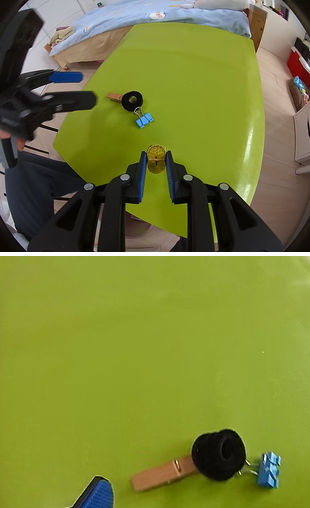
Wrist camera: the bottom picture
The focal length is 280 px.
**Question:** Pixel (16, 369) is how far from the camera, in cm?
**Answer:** around 24.6 cm

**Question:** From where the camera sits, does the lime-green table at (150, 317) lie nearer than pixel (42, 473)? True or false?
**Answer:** false

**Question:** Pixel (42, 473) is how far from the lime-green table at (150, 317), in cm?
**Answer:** around 17.2 cm

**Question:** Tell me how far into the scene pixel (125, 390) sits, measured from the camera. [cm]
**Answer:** around 22.9 cm

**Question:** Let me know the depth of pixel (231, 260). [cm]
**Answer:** around 31.6 cm

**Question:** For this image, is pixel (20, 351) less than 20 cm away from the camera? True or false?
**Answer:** false

